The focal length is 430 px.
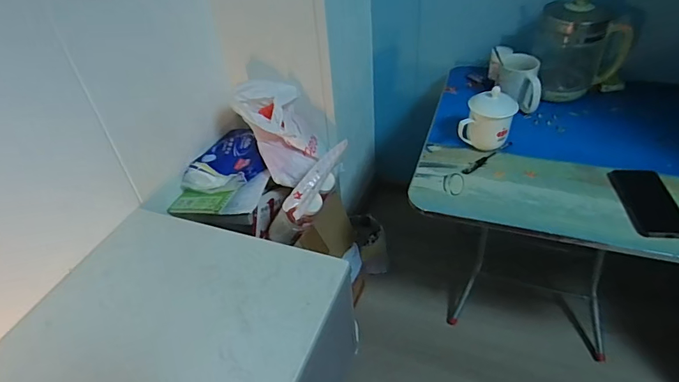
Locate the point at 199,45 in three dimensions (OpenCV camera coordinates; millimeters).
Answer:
(-345, -359, 1063)

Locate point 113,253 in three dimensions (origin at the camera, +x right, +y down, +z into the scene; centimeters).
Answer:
(-46.1, 12.7, 88.0)

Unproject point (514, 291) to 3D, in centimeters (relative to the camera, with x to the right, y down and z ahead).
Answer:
(52.2, 30.1, 129.1)

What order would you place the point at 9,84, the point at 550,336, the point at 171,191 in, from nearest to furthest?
the point at 9,84
the point at 171,191
the point at 550,336

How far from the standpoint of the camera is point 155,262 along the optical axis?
0.855 meters

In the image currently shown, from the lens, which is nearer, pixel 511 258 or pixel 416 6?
pixel 416 6

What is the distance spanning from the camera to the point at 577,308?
4.051 feet

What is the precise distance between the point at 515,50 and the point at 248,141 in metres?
0.729

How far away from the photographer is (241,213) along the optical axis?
1021 mm

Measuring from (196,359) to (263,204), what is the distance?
44.6cm

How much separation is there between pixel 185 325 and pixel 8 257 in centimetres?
33.6

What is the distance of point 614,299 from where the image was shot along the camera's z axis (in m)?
1.246

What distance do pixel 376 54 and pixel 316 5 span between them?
1.376 ft

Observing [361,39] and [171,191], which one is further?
[361,39]

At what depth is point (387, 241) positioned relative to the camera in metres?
1.382

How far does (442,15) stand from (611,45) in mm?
428

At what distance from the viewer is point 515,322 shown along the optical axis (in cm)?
122.7

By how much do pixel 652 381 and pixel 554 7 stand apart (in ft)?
3.078

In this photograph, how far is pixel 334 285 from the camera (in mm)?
779

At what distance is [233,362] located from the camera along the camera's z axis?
67.8cm

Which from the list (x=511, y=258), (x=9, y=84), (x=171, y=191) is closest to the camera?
(x=9, y=84)

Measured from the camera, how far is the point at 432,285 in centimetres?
132.2

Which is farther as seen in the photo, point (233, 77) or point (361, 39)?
point (361, 39)
